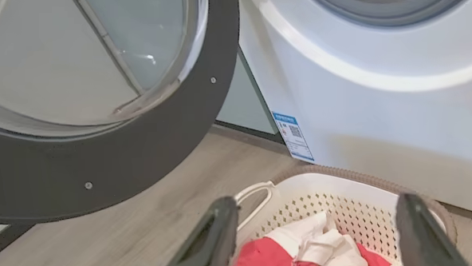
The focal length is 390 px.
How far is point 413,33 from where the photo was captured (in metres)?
0.431

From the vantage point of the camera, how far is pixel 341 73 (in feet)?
1.776

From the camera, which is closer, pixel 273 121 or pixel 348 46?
pixel 348 46

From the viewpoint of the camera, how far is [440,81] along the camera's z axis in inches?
16.88

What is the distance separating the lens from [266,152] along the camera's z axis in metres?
0.933

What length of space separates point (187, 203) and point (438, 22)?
26.18 inches

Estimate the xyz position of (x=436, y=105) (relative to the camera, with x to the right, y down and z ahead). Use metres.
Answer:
(0.249, -0.034, 0.449)

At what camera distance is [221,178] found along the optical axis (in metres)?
0.925

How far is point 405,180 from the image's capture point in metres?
0.589

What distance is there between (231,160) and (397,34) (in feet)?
1.942

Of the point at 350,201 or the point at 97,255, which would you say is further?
the point at 97,255

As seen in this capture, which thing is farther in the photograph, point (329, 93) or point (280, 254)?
point (329, 93)

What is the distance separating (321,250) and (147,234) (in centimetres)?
48.8

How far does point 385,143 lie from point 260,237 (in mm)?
235

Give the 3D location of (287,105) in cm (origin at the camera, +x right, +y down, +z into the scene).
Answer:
(9.6, -4.9, 70.1)

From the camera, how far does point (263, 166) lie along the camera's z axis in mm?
894

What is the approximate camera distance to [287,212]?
1.939ft
